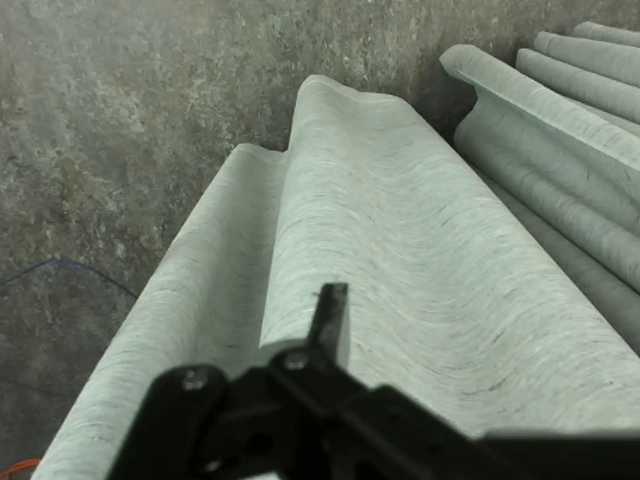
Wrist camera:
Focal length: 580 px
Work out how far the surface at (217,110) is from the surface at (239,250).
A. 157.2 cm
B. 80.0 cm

B. 80.0 cm

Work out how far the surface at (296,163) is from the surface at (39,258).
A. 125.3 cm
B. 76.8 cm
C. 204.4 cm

A. 125.3 cm

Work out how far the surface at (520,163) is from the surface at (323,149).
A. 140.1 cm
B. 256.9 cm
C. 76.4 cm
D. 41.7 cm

D. 41.7 cm

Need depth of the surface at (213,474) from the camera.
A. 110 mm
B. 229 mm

A. 110 mm

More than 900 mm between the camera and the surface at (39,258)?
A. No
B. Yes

B. Yes

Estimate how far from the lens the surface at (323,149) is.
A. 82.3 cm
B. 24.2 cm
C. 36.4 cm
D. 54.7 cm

A. 82.3 cm

